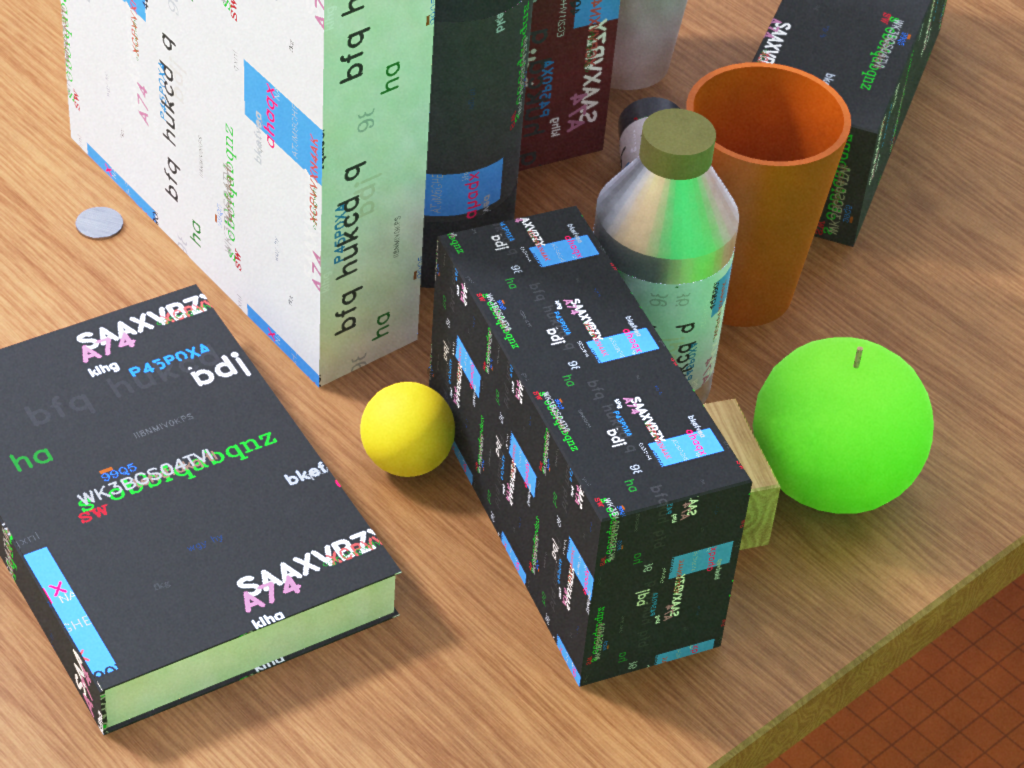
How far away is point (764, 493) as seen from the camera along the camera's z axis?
100.7cm

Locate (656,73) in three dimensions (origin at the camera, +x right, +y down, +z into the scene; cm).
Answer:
(7.3, -15.6, 124.6)

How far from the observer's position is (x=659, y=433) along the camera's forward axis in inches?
36.92

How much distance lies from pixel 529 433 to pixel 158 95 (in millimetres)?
256

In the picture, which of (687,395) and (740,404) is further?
(740,404)

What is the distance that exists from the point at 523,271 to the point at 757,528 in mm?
145

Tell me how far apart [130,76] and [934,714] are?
1.037m

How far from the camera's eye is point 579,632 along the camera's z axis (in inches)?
37.66

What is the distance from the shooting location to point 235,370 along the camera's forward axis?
1.048 metres

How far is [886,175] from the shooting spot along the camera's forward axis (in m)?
1.212

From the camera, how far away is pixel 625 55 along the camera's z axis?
1229mm

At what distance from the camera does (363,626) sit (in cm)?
98.7

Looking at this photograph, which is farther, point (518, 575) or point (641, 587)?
point (518, 575)

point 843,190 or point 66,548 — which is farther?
point 843,190

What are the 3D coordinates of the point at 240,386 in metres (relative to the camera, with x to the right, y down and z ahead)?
(-0.114, 0.001, 1.041)

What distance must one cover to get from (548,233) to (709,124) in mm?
79

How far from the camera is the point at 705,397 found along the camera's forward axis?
42.89 inches
